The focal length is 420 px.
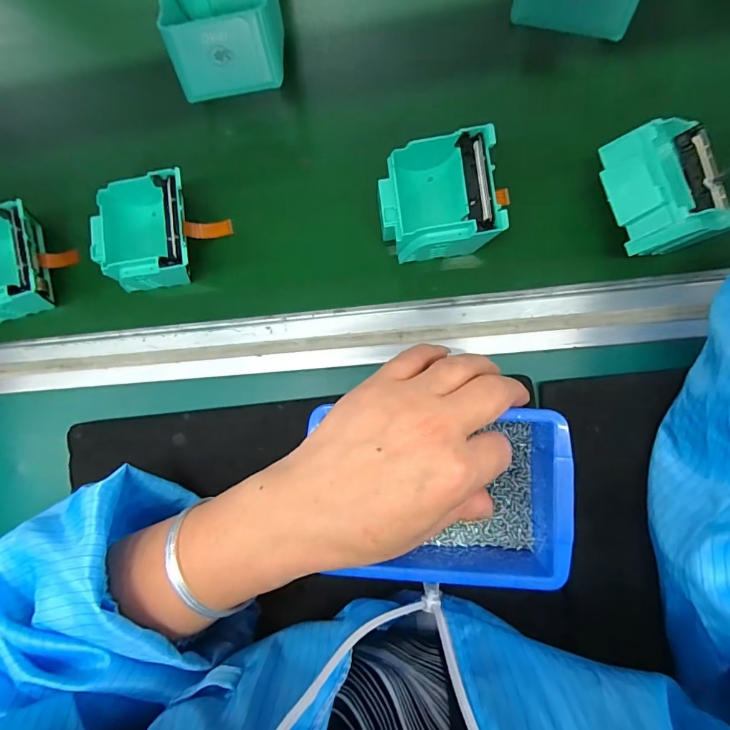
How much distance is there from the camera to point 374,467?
20.5cm

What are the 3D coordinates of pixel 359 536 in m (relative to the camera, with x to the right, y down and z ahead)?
(-0.003, 0.081, 0.199)

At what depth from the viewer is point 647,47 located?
30.9cm

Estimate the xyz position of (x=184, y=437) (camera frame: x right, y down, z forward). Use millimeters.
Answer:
(-136, 54, 317)

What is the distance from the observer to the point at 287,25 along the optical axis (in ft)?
1.13

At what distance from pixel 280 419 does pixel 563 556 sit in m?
0.20

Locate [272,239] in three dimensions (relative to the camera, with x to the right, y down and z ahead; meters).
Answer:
(-0.081, -0.109, 0.365)

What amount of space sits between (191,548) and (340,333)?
0.17m

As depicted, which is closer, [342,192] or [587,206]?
[587,206]

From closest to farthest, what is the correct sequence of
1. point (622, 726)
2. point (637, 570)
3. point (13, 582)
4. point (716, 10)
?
point (622, 726)
point (13, 582)
point (637, 570)
point (716, 10)

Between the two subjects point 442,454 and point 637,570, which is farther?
point 637,570

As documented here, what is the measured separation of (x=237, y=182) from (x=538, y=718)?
1.272 ft

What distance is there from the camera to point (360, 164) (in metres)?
0.36

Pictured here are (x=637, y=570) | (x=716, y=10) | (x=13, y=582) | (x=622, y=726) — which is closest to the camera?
(x=622, y=726)

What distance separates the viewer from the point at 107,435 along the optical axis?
1.048 ft

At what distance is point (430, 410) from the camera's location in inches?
8.44

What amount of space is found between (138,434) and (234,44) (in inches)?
11.51

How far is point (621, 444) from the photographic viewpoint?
0.906 ft

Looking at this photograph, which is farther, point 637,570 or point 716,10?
point 716,10

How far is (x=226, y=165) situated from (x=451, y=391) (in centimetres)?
27.5

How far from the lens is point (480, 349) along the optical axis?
293 millimetres

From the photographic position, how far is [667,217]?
9.65 inches

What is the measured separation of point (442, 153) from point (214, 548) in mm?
282
